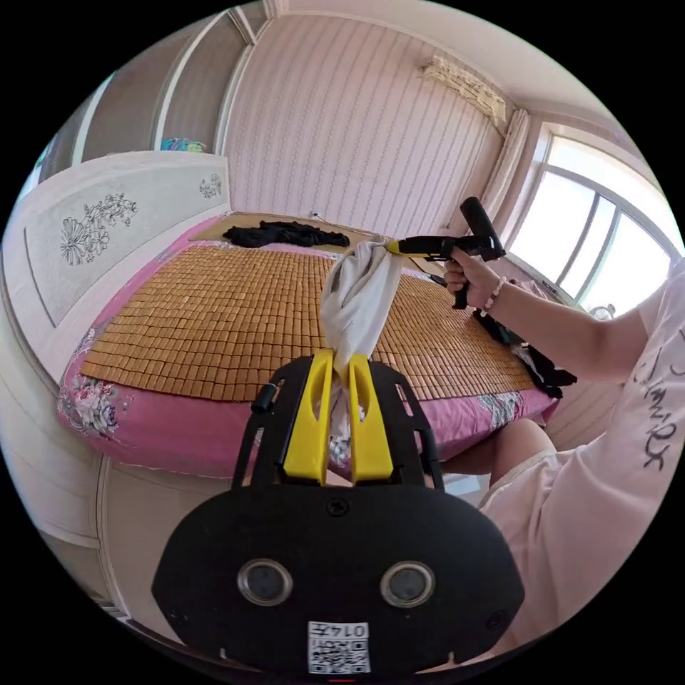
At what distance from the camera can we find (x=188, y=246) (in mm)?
976

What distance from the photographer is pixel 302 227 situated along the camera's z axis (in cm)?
140.2

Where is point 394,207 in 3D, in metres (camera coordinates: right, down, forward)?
(0.623, -1.768, 2.116)

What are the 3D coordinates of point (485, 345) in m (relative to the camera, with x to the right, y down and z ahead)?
(0.800, -0.014, 0.977)

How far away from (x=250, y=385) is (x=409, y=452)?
49.6cm

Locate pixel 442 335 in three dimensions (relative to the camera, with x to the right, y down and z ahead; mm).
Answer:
(480, -61, 914)

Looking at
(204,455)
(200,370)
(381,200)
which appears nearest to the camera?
(204,455)

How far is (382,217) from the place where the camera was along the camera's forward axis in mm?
2205

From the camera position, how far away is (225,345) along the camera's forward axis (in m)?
0.546

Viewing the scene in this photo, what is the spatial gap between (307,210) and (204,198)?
121.4cm

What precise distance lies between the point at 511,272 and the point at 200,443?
10.036ft

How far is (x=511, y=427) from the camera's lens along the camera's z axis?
2.025ft

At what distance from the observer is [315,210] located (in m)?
2.040

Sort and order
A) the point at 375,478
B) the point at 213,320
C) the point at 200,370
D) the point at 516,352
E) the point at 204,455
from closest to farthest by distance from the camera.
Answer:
1. the point at 375,478
2. the point at 204,455
3. the point at 200,370
4. the point at 213,320
5. the point at 516,352

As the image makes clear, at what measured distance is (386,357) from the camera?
688mm

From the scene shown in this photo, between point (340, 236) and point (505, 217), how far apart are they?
232.5cm

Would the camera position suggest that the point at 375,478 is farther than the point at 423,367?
No

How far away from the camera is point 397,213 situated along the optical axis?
218.1 cm

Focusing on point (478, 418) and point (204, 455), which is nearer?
point (204, 455)

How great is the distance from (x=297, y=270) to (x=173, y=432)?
91.7cm

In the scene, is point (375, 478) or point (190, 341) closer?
point (375, 478)

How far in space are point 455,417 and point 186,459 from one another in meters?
0.786

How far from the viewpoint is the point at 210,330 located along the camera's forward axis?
570 mm
